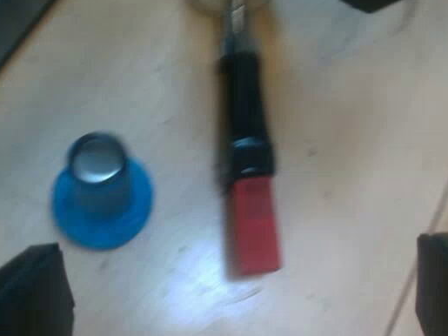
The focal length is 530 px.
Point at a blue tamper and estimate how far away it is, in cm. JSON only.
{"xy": [103, 191], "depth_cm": 21.5}
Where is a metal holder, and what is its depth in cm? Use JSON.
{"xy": [242, 64], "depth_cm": 28.8}
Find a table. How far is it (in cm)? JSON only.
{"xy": [359, 151], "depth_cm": 31.2}
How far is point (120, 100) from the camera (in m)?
0.297
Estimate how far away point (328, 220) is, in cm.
29.6
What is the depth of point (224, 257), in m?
0.280
